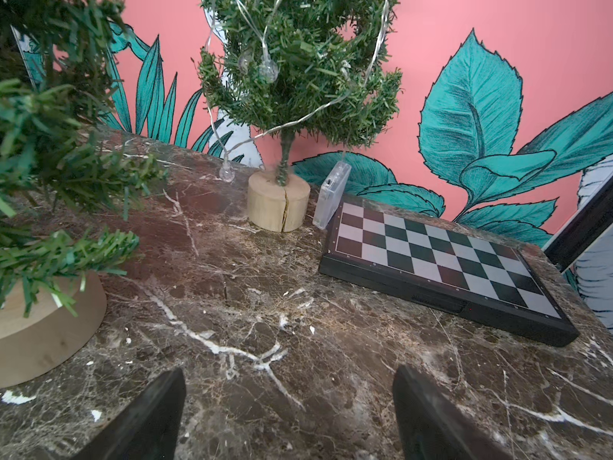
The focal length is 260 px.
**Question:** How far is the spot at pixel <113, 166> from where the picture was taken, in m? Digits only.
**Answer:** 0.144

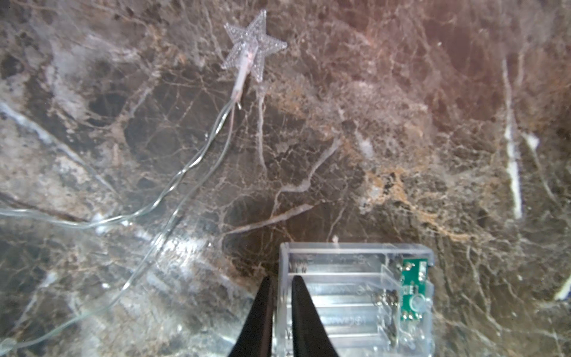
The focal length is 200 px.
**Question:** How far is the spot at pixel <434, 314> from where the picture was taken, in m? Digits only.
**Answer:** 0.111

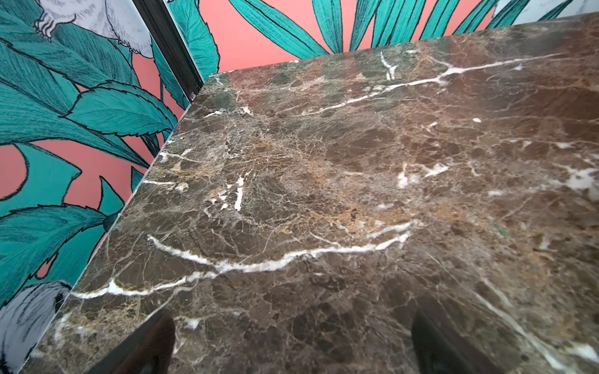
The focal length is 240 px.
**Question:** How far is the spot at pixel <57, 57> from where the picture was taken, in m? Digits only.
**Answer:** 0.249

